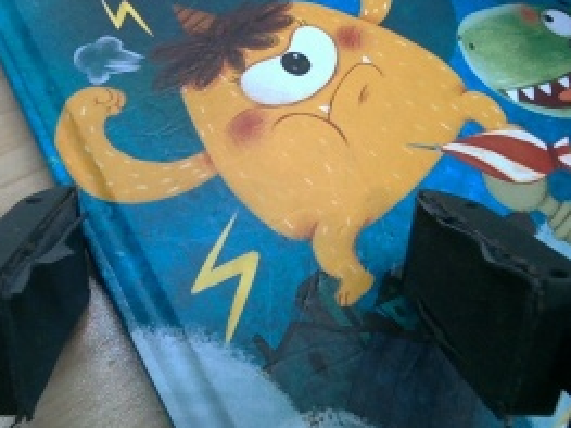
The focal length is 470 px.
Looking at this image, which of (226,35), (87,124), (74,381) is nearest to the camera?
(74,381)

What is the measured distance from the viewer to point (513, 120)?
145 millimetres

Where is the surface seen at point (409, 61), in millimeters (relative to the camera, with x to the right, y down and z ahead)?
(35, -44, 146)

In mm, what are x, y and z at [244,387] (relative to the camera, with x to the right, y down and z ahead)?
(-8, 35, 93)

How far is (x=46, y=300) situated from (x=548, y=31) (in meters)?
0.174

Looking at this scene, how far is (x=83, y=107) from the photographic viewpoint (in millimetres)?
110

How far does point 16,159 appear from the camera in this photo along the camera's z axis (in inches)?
4.19

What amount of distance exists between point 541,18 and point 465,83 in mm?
49

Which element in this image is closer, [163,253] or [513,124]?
[163,253]

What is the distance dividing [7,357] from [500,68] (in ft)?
0.504

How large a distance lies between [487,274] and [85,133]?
8.9 cm

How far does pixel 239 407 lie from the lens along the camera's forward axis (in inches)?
3.60

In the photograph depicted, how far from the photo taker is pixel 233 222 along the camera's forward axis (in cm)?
10.7

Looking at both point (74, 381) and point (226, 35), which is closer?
point (74, 381)

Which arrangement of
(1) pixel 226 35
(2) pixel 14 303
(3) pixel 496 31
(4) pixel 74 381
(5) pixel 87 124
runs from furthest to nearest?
(3) pixel 496 31, (1) pixel 226 35, (5) pixel 87 124, (4) pixel 74 381, (2) pixel 14 303

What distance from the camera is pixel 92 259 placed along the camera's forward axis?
92 millimetres

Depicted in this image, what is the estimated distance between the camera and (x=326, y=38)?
142mm

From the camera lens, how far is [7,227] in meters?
0.071

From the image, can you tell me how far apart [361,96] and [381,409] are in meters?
0.080

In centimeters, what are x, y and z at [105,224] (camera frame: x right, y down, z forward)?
(-3.8, 0.2, 9.5)

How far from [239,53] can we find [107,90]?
0.038 metres

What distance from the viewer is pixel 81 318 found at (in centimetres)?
9.4

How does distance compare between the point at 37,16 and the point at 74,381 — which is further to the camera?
the point at 37,16
